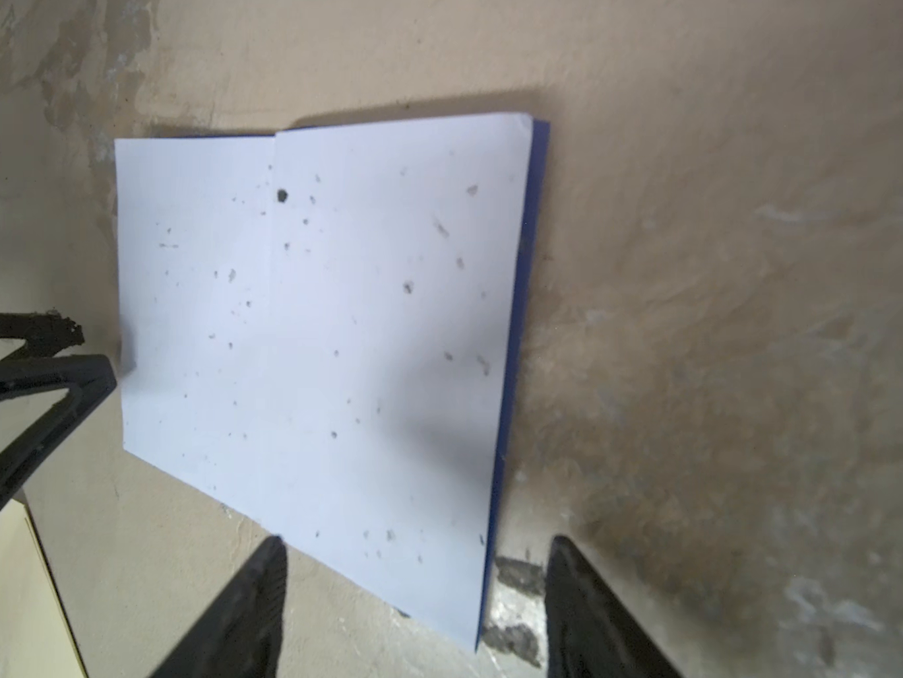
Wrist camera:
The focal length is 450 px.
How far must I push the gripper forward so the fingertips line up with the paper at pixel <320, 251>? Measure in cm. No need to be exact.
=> ~7 cm
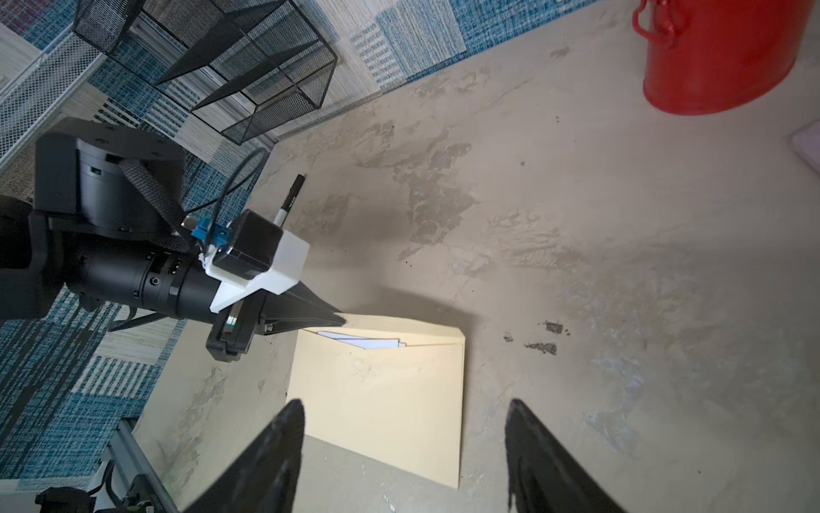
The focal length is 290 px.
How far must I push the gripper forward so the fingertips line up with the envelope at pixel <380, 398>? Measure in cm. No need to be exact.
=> ~15 cm
